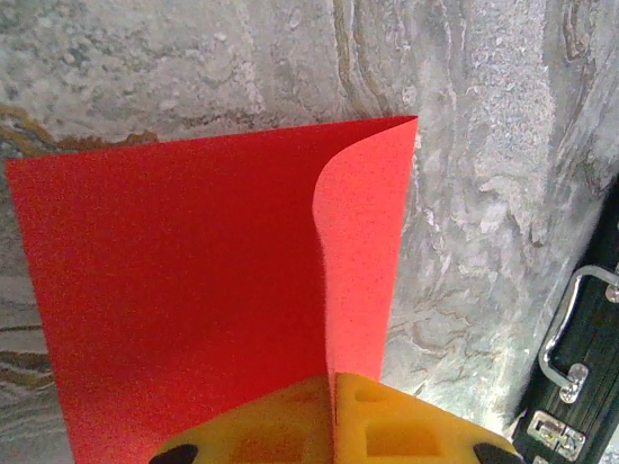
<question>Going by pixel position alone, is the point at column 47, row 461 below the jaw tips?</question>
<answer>yes</answer>
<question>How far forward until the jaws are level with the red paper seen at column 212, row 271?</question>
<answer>around 0.5 inches</answer>
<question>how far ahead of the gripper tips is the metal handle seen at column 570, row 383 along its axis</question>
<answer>around 8.1 inches</answer>
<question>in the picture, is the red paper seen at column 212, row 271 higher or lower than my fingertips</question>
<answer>higher</answer>
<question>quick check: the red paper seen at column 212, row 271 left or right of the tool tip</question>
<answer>left</answer>
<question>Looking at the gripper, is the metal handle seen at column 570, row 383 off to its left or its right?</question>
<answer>right</answer>
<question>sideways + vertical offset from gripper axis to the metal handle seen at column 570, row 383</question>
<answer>right by 7.8 inches, down by 7.7 inches</answer>
